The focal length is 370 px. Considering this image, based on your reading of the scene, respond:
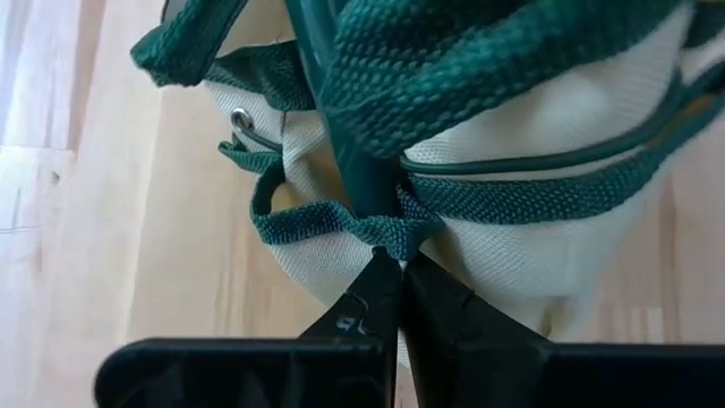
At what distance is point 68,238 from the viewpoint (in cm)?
20.8

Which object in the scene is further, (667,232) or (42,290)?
(667,232)

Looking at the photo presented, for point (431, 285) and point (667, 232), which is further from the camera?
point (667, 232)

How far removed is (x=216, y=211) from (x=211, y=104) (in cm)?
6.6

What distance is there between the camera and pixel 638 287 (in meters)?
0.221

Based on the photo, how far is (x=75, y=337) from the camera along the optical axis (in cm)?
20.1

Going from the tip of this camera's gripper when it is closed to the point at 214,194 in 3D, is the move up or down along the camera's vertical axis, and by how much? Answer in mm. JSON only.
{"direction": "up", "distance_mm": 27}

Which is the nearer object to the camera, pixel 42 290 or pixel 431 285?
pixel 431 285

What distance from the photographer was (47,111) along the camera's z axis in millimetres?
216

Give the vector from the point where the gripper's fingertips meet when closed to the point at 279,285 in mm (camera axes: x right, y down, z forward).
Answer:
(-59, 26, 102)

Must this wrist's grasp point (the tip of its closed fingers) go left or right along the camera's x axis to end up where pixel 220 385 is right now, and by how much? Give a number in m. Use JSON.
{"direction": "left", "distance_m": 0.024}

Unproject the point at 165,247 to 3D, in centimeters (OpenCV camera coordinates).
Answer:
(-11.5, 2.3, 21.0)

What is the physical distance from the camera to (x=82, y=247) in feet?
0.681

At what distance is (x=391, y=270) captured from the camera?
88 millimetres

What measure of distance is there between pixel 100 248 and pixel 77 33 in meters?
0.134

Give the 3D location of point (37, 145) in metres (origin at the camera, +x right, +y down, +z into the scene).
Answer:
(-0.192, -0.036, 0.213)

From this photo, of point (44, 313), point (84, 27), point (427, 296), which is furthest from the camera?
point (84, 27)

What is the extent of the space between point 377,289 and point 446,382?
0.022 meters

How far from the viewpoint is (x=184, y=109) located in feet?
0.727

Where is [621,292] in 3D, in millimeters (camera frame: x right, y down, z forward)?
(156, 52, 220)

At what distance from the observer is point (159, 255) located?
0.209 meters

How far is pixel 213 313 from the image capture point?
207 mm

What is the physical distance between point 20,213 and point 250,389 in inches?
9.98

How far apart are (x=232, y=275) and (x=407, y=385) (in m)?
0.117

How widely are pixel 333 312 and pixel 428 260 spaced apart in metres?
0.035

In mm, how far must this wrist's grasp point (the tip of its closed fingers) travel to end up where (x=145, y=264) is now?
168

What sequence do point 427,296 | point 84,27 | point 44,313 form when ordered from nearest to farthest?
point 427,296 → point 44,313 → point 84,27
